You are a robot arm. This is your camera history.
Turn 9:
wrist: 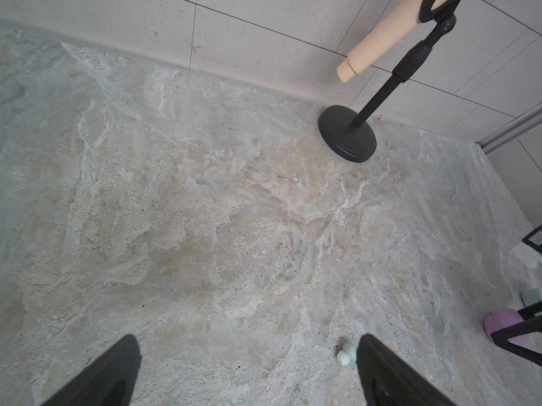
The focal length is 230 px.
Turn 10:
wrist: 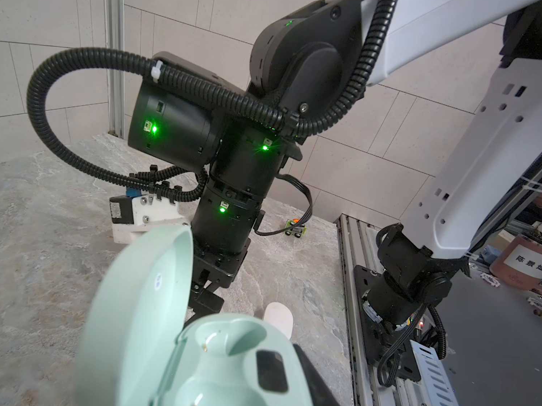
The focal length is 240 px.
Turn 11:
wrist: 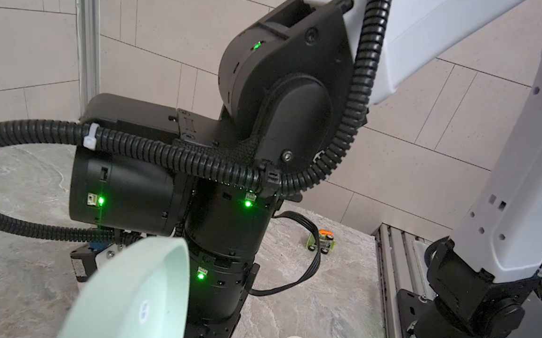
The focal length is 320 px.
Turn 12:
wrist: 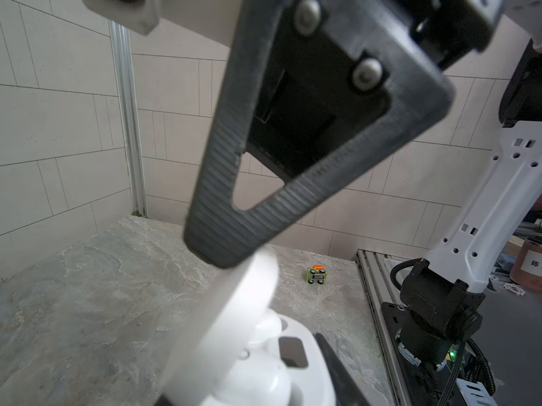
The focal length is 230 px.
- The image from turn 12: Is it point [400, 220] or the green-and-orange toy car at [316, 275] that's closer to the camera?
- The green-and-orange toy car at [316, 275].
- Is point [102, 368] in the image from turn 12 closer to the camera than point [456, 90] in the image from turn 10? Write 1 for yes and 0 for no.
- 1
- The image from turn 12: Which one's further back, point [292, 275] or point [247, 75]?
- Point [292, 275].
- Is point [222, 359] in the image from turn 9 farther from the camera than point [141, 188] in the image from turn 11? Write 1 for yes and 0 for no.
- 1
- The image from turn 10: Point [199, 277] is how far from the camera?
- ~19.9 centimetres.
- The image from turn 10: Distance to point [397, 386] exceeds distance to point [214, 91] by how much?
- ~17.7 centimetres.
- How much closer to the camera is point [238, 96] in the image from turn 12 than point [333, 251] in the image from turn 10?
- 49.4 centimetres.
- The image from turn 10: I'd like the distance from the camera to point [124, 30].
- ~61.3 centimetres.
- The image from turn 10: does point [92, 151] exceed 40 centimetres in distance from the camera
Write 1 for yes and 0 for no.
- 1
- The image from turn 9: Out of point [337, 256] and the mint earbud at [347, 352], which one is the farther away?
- Point [337, 256].
